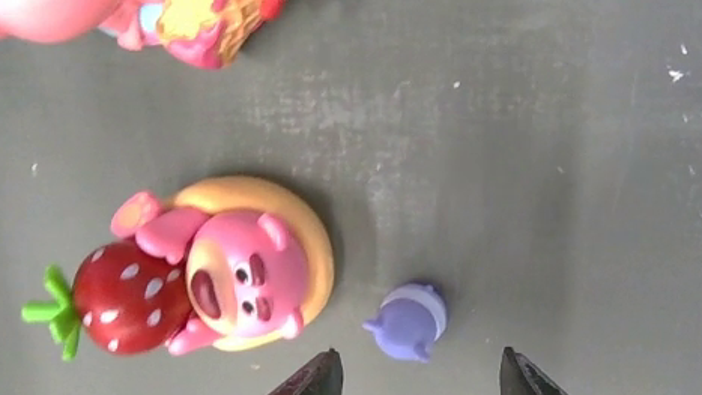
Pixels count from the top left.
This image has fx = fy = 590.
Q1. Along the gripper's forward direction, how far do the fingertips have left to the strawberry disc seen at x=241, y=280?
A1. Roughly 0.8 in ahead of the tips.

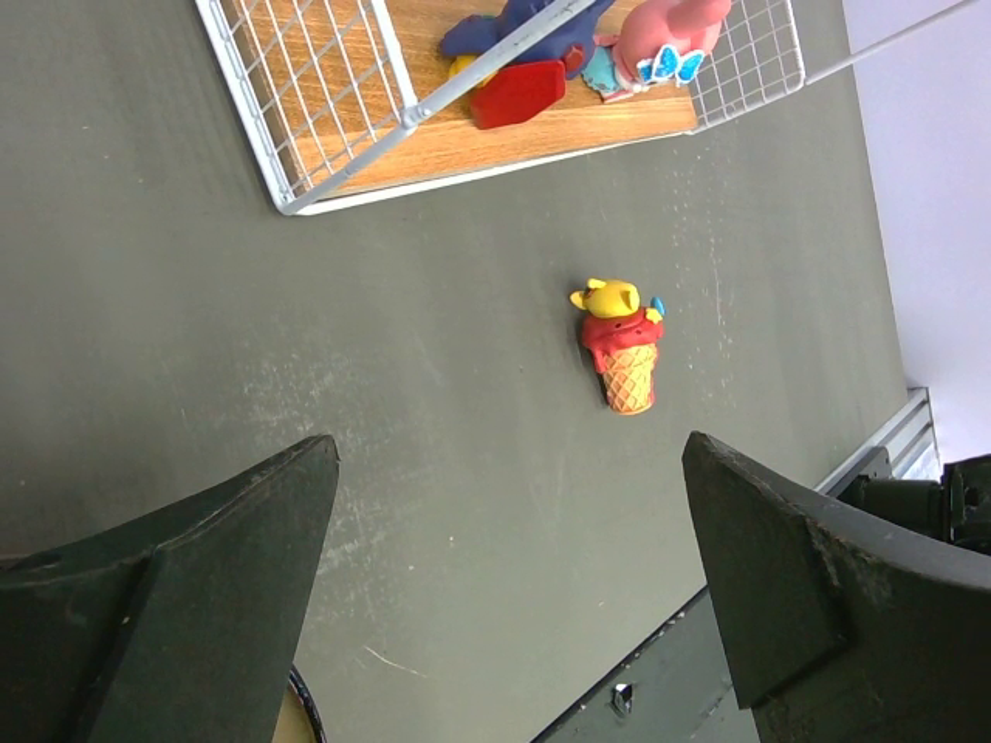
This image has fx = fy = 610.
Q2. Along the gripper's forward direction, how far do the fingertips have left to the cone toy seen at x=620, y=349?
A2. Roughly 4.6 in ahead of the tips.

